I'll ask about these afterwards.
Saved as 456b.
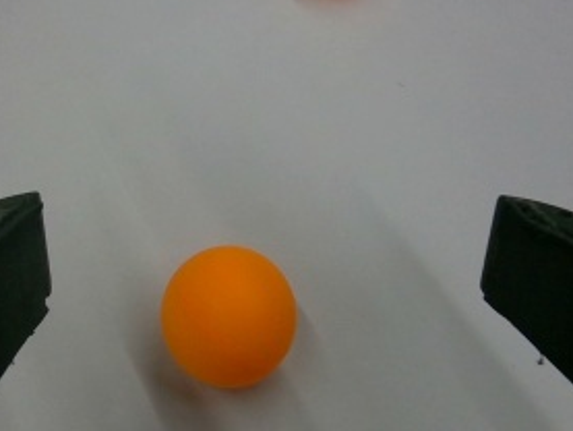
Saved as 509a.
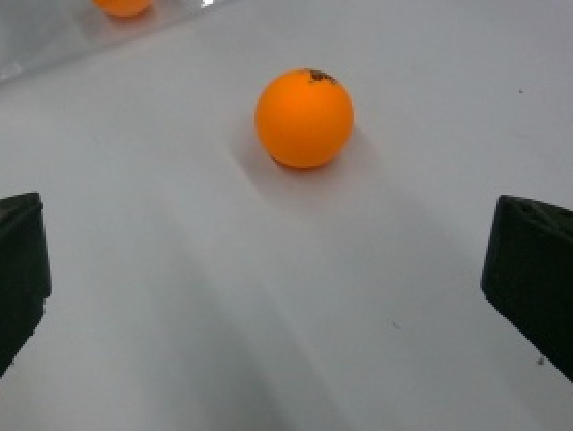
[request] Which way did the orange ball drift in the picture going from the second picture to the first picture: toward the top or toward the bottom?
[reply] Toward the bottom.
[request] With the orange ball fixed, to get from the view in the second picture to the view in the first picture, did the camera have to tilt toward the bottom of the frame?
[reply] No.
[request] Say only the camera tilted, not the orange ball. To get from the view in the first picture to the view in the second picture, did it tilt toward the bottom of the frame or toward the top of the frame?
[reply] Toward the bottom of the frame.
